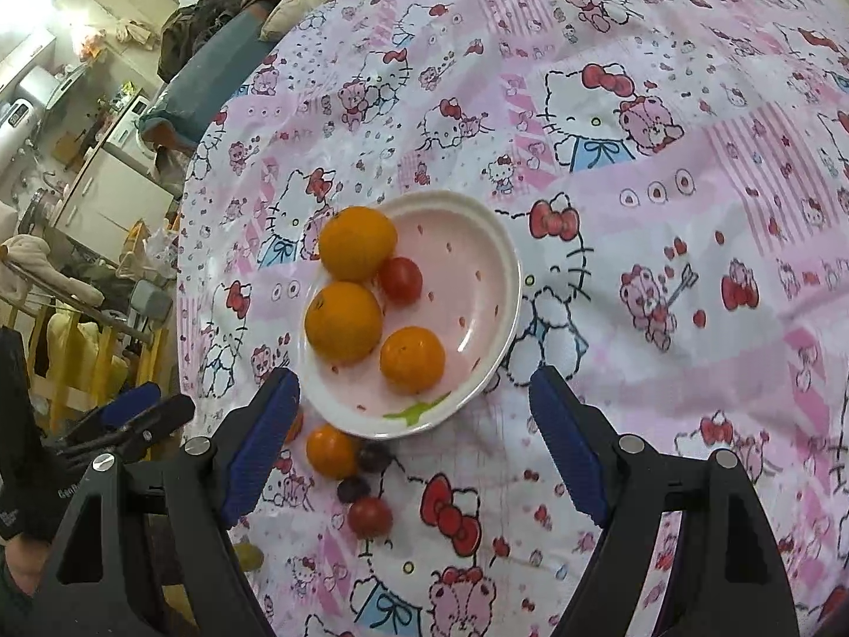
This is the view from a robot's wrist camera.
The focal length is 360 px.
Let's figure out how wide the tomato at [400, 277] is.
To fit around the tomato at [400, 277], the fingers should spread 1.2 in.
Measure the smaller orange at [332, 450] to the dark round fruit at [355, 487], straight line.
The segment joining the smaller orange at [332, 450] and the dark round fruit at [355, 487] has a length of 1.4 in.
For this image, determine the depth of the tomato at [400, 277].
Along the camera's viewing axis, the tomato at [400, 277] is 10.8 in out.
